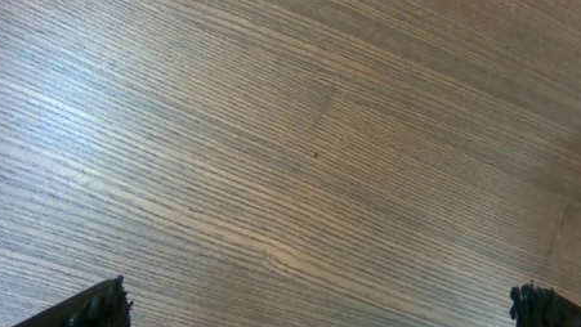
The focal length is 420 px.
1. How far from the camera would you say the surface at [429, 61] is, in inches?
about 9.3 in
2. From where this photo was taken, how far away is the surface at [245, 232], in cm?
about 21.2 cm
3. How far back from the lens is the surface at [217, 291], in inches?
about 8.2 in
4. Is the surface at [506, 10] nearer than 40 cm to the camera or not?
yes
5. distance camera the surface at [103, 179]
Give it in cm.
about 20.4 cm
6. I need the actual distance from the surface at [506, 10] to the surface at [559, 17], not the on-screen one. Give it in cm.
about 4.0 cm
